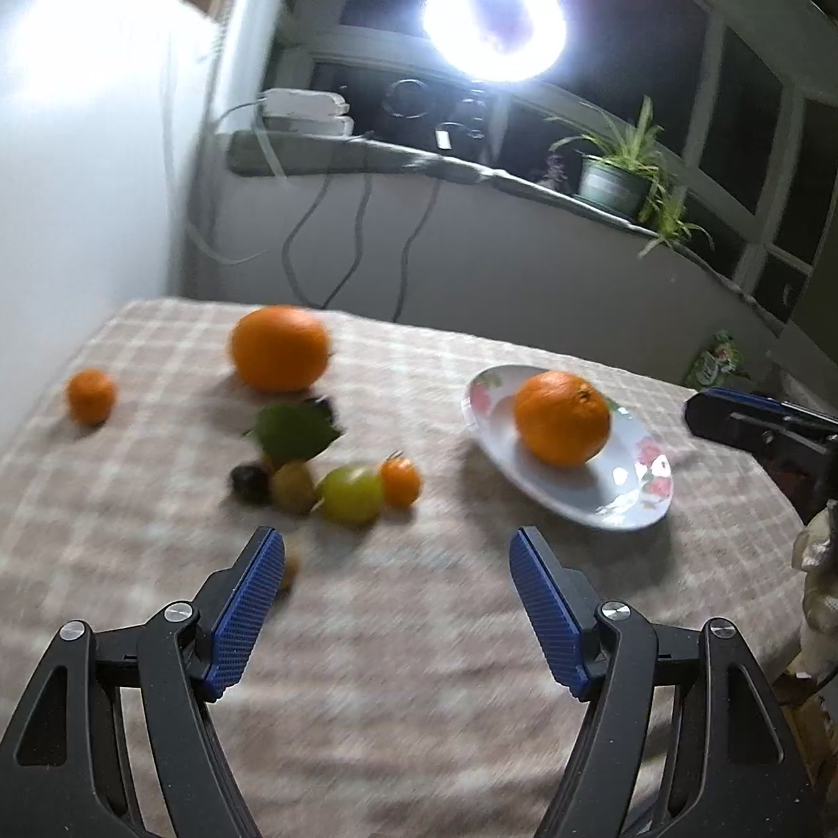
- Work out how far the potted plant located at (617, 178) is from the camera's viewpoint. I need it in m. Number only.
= 0.589
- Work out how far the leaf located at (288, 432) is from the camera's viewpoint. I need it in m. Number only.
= 0.208
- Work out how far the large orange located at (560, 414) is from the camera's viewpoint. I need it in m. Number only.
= 0.250
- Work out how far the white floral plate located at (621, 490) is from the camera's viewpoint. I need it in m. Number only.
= 0.266
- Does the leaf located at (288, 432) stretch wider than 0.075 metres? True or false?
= false
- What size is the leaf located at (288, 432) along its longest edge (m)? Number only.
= 0.048
